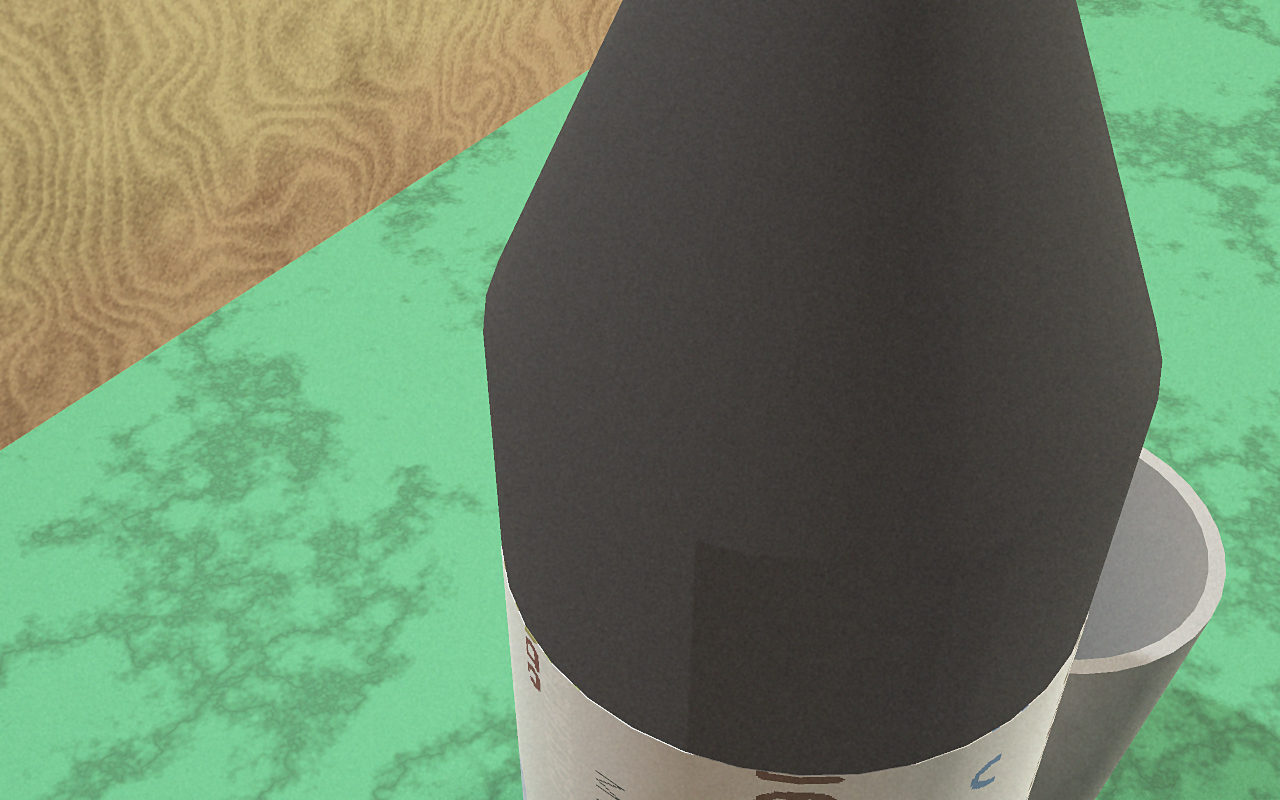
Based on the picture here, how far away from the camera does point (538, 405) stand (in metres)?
0.151

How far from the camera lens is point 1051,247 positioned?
0.446ft

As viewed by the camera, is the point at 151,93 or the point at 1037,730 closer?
the point at 1037,730

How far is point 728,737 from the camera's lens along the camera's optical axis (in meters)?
0.162

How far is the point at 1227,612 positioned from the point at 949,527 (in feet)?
0.872

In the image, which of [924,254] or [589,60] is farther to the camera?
[589,60]

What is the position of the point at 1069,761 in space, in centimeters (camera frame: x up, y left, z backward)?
(-6.7, -8.0, -27.4)

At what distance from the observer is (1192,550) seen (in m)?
0.277

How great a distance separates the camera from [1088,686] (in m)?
0.253

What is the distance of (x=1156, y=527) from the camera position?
0.289 m

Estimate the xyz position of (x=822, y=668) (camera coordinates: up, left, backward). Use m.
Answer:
(-0.028, -0.019, -0.151)

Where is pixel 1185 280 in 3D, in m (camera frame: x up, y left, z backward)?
(0.038, -0.175, -0.475)

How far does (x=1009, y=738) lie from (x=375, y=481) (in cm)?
26.1

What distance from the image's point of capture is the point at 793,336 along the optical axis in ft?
0.438

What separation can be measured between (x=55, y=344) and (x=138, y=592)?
118 millimetres

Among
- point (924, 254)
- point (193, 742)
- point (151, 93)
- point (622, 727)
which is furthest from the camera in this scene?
point (151, 93)

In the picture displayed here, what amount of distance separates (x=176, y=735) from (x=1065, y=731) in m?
0.202

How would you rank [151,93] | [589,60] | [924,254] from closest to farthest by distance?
[924,254] < [151,93] < [589,60]

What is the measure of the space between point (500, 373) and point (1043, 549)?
0.059 metres

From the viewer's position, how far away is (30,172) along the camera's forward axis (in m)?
0.425

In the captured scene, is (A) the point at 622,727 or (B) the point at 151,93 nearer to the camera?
(A) the point at 622,727

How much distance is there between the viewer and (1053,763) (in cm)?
27.4

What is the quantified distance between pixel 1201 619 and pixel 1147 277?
24.0cm
